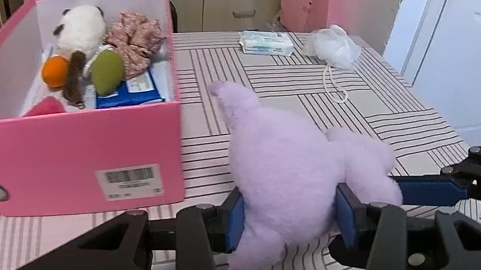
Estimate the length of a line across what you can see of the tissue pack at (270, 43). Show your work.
True span ≈ 8.6 cm
Endpoints: (239, 42), (293, 44)
Span in pixels = √((293 - 239)² + (44 - 42)²) = 54 px
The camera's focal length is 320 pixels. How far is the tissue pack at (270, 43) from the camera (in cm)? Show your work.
Depth = focal length × true span / span in pixels = 320 × 8.6 / 54 = 51.0 cm
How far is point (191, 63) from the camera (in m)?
0.436
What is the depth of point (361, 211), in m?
0.114
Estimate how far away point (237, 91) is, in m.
0.175
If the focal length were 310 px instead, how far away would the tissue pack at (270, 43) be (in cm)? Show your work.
Depth = focal length × true span / span in pixels = 310 × 8.6 / 54 = 49.4 cm
